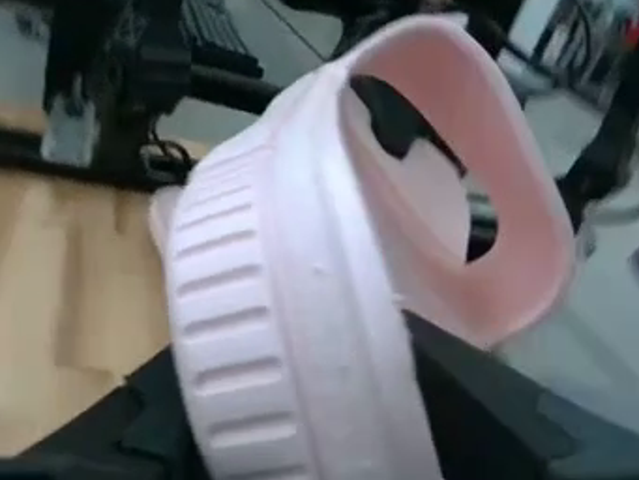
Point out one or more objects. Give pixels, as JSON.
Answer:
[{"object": "strap", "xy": [476, 205]}]

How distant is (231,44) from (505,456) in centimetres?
99.1

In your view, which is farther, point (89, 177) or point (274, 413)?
point (89, 177)

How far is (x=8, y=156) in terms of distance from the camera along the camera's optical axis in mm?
612

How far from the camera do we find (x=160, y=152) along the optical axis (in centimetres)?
68.4

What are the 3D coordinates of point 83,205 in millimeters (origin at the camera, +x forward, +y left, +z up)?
(604, 244, 36)

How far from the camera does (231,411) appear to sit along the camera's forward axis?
7.2 cm

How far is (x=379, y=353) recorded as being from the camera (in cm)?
7.4

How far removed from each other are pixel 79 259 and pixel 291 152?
0.491 metres

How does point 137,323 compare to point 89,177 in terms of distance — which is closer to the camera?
point 137,323

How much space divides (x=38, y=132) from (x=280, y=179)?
68.4cm

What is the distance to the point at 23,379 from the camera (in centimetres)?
39.7

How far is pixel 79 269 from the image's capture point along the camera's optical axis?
517mm

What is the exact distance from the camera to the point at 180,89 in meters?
0.604

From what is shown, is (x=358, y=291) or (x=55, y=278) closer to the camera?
(x=358, y=291)

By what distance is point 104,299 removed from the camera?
49.5 centimetres

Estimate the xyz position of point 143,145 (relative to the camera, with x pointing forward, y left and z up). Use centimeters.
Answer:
(65.4, 19.6, 10.5)

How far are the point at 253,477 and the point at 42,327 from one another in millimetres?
425
